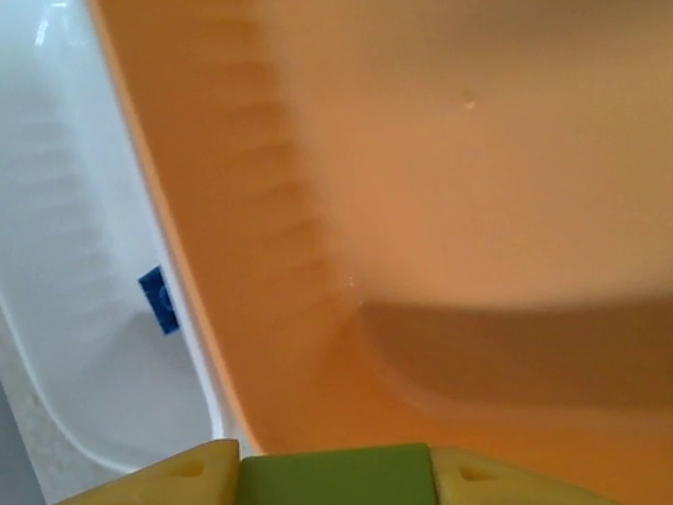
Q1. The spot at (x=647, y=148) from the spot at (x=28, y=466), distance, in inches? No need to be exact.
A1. 27 in.

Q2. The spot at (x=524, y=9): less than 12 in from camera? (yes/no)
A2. Yes.

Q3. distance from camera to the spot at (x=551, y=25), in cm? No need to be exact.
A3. 15 cm.

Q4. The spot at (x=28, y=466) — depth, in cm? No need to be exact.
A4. 61 cm.

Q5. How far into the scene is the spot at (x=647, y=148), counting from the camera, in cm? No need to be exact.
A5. 14 cm.

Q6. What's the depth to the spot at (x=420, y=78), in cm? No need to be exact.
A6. 18 cm.

